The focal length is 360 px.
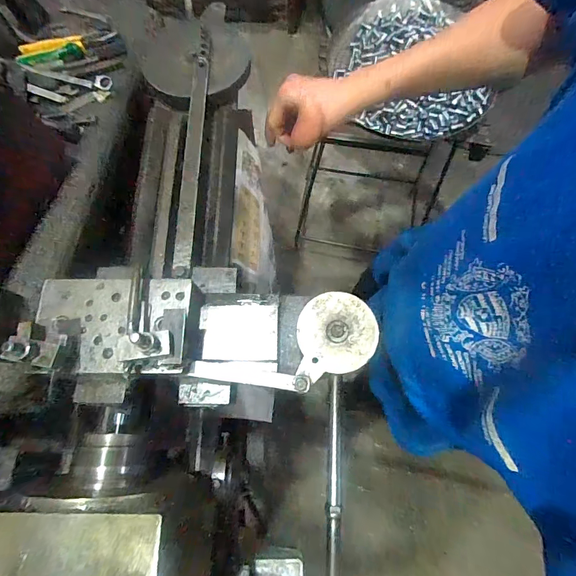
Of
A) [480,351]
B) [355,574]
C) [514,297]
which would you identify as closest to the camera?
[514,297]

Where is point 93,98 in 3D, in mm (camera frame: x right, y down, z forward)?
(-348, -338, 647)

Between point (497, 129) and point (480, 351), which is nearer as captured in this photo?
point (480, 351)

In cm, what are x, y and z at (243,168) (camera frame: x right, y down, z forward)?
(-9.0, -23.9, 72.6)

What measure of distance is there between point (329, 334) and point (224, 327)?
0.443ft

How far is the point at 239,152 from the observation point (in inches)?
28.45

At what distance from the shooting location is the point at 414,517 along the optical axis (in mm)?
1223

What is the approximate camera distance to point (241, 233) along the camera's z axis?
67.8 cm

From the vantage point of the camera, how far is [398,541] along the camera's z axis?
1194mm

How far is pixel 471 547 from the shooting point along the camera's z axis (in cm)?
118.8

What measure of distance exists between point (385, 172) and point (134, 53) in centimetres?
110.1

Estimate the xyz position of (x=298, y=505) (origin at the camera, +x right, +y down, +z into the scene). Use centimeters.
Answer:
(3.6, 72.3, 120.3)

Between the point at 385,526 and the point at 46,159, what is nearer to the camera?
the point at 46,159

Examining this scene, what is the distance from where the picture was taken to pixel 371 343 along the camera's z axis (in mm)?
450

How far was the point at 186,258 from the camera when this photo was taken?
1.655 feet

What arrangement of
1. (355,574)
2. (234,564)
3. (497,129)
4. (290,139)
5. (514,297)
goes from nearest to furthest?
(514,297) < (290,139) < (234,564) < (497,129) < (355,574)

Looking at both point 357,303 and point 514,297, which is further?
point 357,303

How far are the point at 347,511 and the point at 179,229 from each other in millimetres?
1140

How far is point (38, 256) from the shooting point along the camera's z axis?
57.6 cm

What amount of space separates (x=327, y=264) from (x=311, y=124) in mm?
1056

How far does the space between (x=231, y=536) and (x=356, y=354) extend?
15.19 inches

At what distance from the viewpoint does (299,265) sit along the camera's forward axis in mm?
1466

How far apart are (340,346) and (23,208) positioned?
1.807 ft
